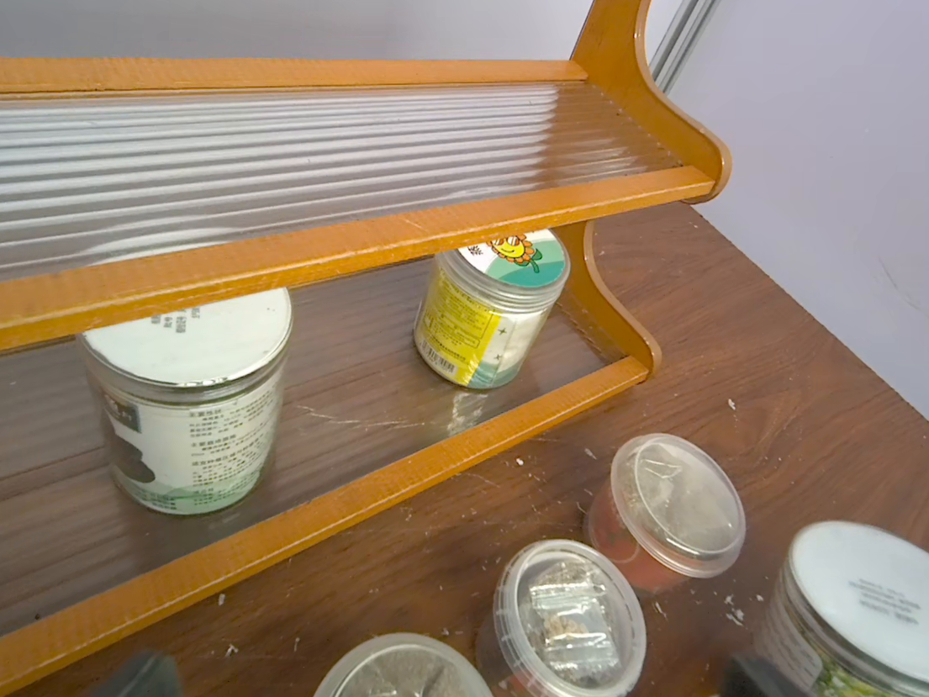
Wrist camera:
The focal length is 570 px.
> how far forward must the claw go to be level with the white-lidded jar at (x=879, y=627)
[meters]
Looking down the gripper's axis, the fingertips are behind the white-lidded jar at (x=879, y=627) by 0.105 meters.
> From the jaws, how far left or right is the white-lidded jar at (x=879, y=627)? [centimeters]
The lateral offset of the white-lidded jar at (x=879, y=627) from the gripper fingertips is 19.3 centimeters to the right.
